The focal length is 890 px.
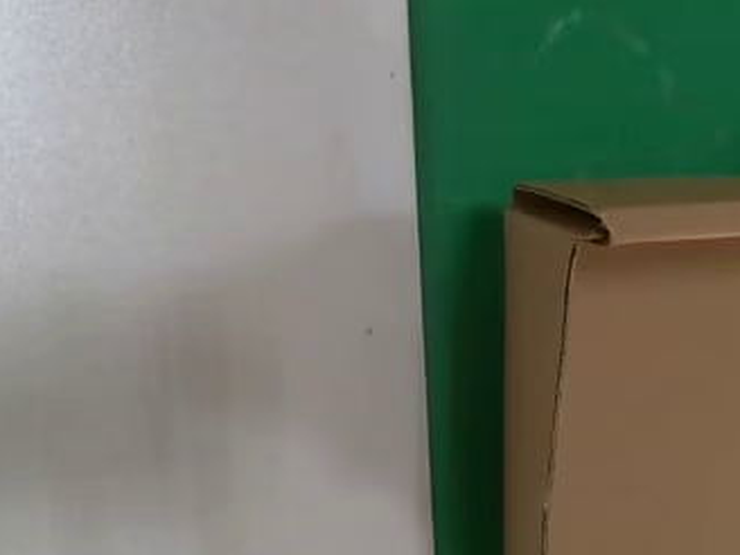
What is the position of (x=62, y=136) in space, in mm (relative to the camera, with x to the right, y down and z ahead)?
(-64, -29, 195)

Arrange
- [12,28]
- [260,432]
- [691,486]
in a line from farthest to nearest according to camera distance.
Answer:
[691,486] > [260,432] > [12,28]

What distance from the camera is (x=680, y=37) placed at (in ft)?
0.821

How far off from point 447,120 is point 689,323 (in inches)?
3.42

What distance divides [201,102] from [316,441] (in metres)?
0.084

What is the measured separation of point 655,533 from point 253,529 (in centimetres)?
11.5

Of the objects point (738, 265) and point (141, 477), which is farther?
point (738, 265)

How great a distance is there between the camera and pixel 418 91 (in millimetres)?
223

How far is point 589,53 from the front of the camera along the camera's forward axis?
23.9cm

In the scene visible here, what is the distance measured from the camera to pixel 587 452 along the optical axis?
0.236 meters

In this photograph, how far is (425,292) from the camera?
8.91 inches

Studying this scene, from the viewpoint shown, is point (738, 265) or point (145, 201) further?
point (738, 265)

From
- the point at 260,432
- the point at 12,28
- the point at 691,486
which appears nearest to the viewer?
the point at 12,28

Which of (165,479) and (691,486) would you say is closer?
(165,479)

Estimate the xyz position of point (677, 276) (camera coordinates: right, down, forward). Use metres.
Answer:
(0.084, 0.000, 0.235)

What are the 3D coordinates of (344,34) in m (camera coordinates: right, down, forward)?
(-0.006, -0.057, 0.215)

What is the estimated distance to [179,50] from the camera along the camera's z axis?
0.202 metres

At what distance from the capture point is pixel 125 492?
0.205 meters

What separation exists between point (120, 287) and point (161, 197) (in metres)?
0.022

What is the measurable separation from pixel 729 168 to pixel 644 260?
53 mm

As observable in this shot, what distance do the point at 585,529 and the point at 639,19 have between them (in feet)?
0.470

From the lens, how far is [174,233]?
0.205 meters

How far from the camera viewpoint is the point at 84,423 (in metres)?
0.201
